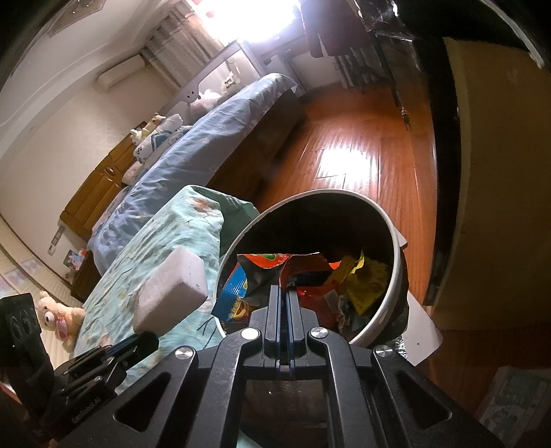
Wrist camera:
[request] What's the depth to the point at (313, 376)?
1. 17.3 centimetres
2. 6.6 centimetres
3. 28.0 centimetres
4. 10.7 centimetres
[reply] 2. 6.6 centimetres
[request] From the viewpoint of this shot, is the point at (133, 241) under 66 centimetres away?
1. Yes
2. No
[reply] 1. Yes
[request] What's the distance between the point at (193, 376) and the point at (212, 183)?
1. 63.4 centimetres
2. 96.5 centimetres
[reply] 2. 96.5 centimetres
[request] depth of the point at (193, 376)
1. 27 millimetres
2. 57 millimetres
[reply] 2. 57 millimetres
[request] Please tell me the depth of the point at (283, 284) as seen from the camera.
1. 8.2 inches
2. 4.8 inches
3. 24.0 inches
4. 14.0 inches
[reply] 2. 4.8 inches
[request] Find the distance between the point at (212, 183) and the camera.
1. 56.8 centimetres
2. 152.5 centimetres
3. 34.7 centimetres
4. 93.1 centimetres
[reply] 4. 93.1 centimetres
